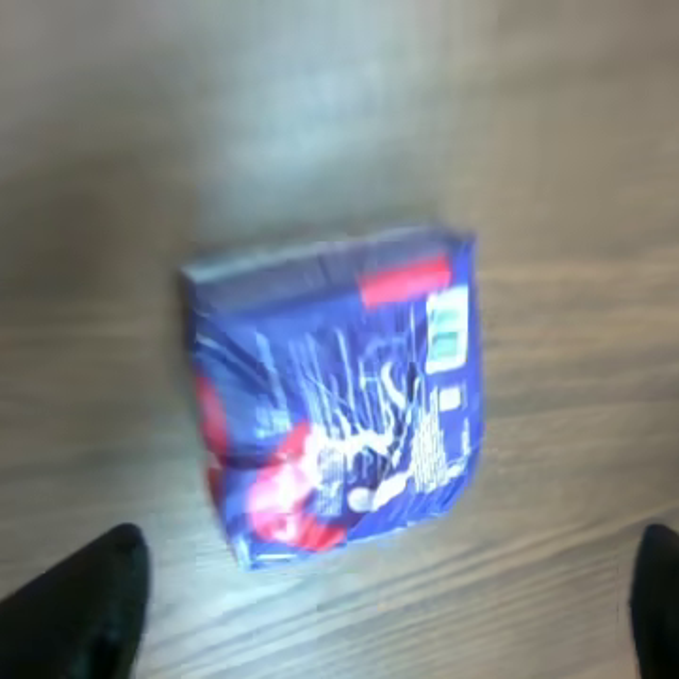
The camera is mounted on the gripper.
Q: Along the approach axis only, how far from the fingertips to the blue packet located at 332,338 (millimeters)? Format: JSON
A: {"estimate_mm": 145}
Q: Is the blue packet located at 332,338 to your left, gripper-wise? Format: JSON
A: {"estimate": true}
